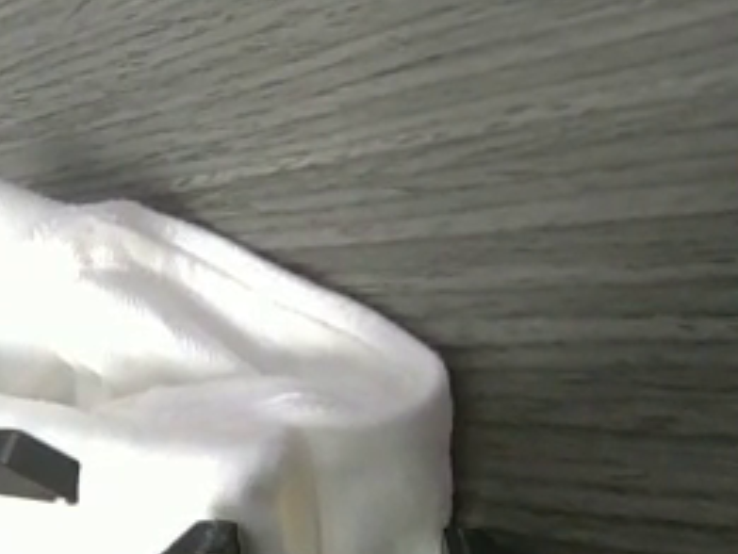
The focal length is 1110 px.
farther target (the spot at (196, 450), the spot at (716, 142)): spot at (196, 450)
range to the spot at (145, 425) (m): 0.158
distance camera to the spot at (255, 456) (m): 0.142
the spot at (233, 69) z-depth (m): 0.170
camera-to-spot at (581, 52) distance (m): 0.129
